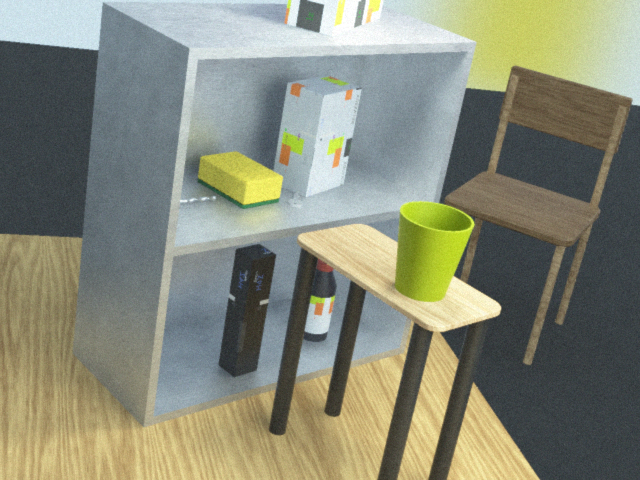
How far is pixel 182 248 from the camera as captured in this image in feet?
4.323

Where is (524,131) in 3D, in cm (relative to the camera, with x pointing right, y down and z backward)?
(118.3, -62.8, -597.2)

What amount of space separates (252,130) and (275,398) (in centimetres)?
42.1

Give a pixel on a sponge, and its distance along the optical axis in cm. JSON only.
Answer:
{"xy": [240, 179], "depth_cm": 145.2}

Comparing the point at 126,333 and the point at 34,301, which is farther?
the point at 34,301

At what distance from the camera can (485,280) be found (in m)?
3.960

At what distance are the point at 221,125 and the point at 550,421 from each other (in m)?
1.907

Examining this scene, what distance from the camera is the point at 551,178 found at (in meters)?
5.255

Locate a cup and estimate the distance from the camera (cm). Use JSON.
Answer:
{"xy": [429, 248], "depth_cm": 119.4}

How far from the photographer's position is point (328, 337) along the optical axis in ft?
5.568

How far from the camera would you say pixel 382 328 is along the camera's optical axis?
1.733 metres

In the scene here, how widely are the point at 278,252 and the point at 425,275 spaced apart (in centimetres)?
55.7

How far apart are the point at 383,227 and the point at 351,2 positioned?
0.422 metres

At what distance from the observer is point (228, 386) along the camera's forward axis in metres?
1.511

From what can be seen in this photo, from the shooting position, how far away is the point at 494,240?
4351 mm

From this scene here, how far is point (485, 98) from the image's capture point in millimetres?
6518

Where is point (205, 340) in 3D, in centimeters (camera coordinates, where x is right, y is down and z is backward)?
(-18.0, 15.8, -162.1)

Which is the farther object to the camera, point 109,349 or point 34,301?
point 34,301

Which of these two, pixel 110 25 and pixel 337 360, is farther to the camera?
pixel 337 360
